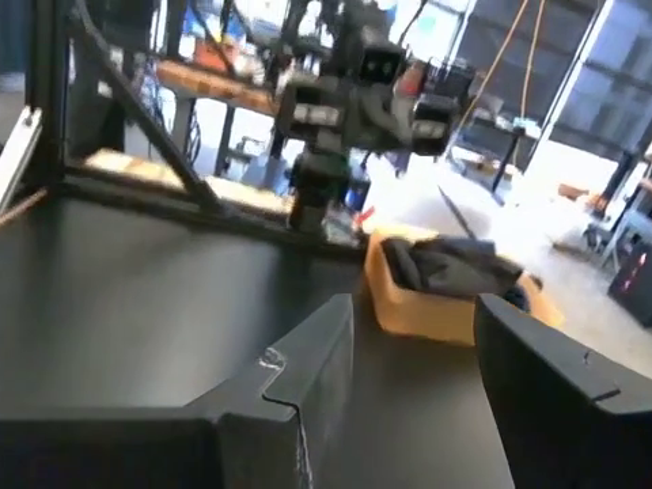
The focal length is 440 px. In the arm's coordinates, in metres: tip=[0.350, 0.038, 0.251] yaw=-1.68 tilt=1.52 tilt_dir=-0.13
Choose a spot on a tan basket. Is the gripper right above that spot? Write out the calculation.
Tan basket: pixel (424, 311)
Spot straight below the gripper: below the image
Gap right in the image ≈ 0.113 m
Gap up in the image ≈ 0.371 m
Image right, in the arm's axes = (cos(yaw), sin(yaw)) = (cos(-1.68), sin(-1.68)) = (-0.109, -0.994)
Image up, in the arm's axes = (-sin(yaw), cos(yaw)) = (0.994, -0.109)
Move = gap right × image right + gap up × image up = 0.113 × (-0.109, -0.994) + 0.371 × (0.994, -0.109) = (0.356, -0.153) m
Target = tip + move = (0.350, 0.038) + (0.356, -0.153) = (0.706, -0.115) m
Length of the move = √(0.356² + (-0.153)²) = 0.387 m
Lined up (within 0.02 m)? 0.387 ≥ 0.02, so no
